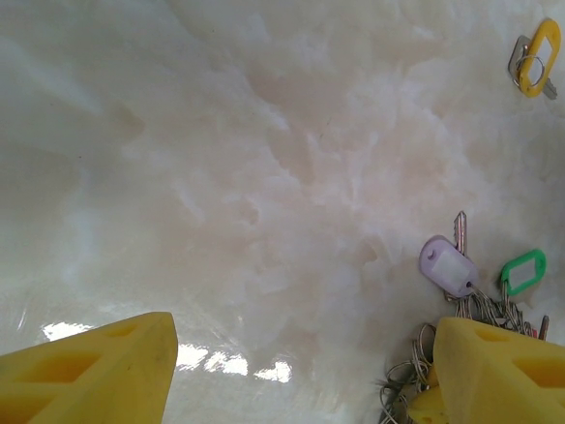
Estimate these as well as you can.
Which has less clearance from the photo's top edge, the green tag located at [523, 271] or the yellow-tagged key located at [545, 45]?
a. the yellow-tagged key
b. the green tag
a
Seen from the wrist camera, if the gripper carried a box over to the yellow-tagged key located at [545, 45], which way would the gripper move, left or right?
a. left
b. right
b
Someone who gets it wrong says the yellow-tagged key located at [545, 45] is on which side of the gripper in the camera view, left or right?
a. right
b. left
b
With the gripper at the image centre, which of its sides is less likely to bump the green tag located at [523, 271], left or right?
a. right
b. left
b
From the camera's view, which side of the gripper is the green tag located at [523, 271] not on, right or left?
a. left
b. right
a
